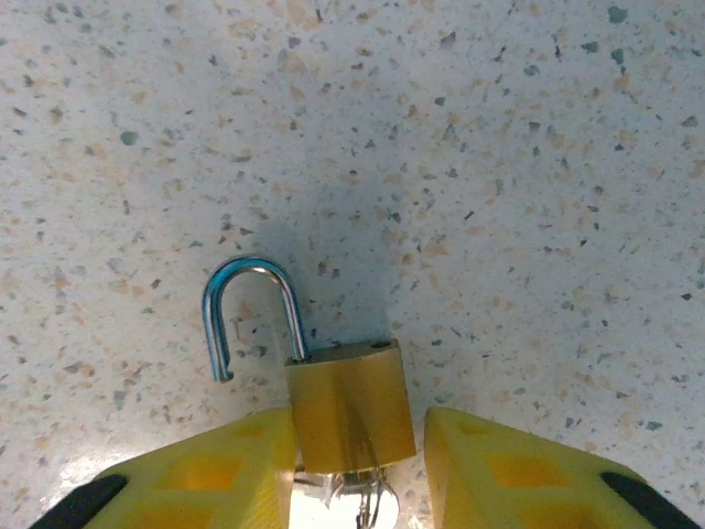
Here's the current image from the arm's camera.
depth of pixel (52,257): 92mm.
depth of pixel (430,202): 96mm.
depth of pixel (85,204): 92mm.
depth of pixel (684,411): 104mm.
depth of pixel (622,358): 102mm.
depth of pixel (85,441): 96mm.
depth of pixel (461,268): 98mm.
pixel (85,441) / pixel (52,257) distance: 42mm.
